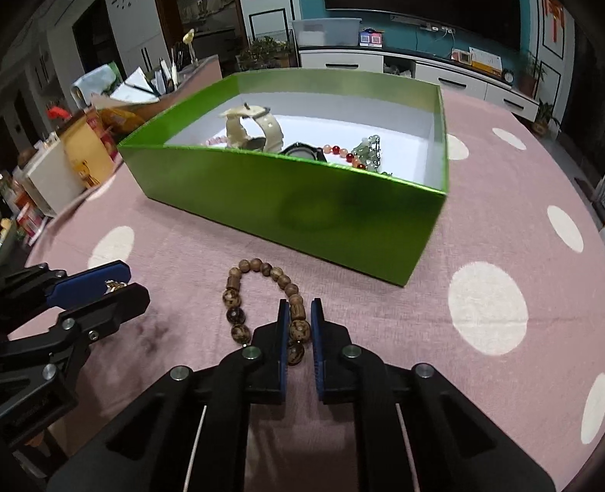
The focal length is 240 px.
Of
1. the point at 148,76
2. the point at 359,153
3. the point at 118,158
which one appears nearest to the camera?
the point at 359,153

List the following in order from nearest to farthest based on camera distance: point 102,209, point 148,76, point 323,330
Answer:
point 323,330
point 102,209
point 148,76

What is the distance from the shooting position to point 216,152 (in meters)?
0.115

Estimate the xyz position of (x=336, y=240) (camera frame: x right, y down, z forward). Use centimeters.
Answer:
(1.9, -0.3, 12.9)

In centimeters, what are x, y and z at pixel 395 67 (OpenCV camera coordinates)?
(68.9, -132.2, 129.2)

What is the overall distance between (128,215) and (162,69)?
36.2 centimetres

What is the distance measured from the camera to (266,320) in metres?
0.133

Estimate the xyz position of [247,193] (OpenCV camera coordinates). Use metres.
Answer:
(-0.032, -0.031, 0.133)

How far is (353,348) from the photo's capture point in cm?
8.0

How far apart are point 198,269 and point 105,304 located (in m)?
0.081

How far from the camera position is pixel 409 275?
0.404ft

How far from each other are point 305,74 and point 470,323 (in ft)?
0.991

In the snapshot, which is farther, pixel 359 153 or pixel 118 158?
pixel 118 158

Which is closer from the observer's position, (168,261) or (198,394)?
(198,394)

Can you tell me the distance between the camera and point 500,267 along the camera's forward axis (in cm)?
13.1

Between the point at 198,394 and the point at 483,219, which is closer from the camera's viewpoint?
the point at 198,394

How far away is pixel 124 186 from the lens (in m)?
0.258

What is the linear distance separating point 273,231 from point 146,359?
4.92 inches

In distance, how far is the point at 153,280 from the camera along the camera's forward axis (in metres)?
0.158

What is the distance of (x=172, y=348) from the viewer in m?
0.125

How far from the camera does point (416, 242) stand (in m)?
0.102

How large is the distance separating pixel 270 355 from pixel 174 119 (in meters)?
0.274

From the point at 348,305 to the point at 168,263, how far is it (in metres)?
0.139
